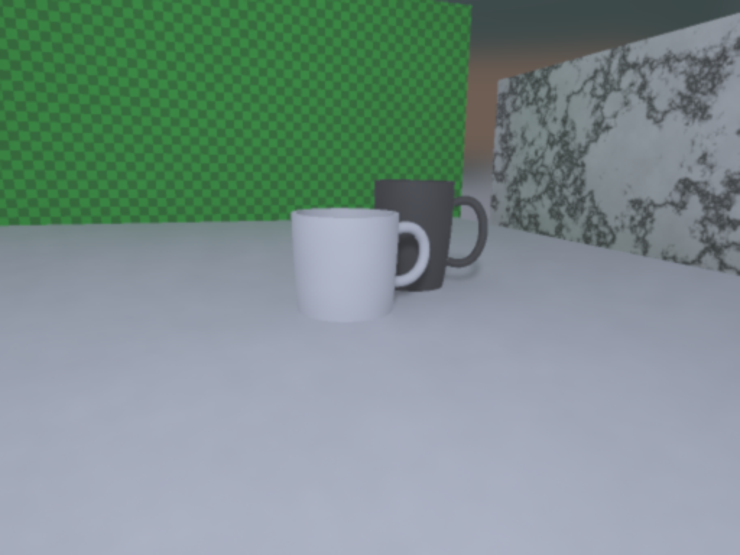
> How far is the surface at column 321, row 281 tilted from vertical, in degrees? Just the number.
3
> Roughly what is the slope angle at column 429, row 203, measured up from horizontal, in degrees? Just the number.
89
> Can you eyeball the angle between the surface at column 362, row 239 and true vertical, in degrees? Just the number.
2
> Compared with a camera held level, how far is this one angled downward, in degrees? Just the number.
12
